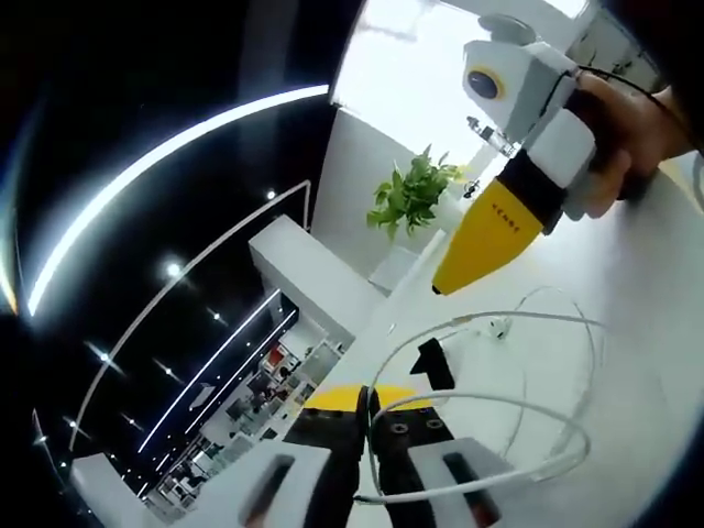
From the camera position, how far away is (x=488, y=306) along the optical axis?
0.218 metres

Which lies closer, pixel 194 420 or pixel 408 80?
pixel 408 80

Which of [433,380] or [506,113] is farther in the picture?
[433,380]

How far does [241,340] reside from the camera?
4.521m

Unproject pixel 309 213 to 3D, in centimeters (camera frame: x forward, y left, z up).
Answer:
(384.5, 91.5, 108.7)

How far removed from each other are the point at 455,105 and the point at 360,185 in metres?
1.604

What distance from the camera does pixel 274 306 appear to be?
15.689ft

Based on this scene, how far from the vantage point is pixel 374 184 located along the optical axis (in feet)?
8.929

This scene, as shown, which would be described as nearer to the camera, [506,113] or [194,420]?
[506,113]

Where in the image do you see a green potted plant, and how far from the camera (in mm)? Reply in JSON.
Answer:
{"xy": [413, 193], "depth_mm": 826}

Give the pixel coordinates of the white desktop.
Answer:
(649, 330)

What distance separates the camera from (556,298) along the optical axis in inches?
5.01

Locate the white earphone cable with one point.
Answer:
(517,473)

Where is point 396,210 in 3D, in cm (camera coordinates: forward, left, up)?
(88.1, -13.2, 26.0)

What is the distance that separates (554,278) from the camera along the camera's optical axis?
141mm

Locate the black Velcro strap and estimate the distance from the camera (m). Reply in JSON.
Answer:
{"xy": [433, 361], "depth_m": 0.195}

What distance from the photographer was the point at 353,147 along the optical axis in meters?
2.537

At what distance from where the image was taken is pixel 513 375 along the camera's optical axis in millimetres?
120

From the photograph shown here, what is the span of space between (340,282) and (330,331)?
75.9 centimetres

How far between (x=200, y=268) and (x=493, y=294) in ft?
11.281

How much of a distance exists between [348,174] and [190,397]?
5425 millimetres

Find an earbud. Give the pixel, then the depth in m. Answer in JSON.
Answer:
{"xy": [496, 328], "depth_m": 0.178}
